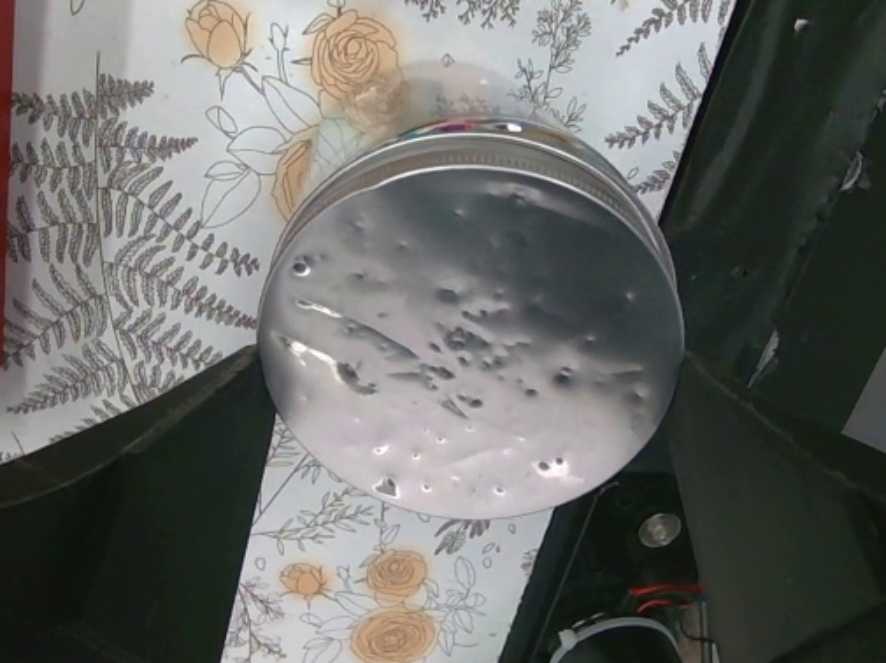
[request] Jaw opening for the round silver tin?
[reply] 8 cm
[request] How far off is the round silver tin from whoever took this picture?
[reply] 13 cm
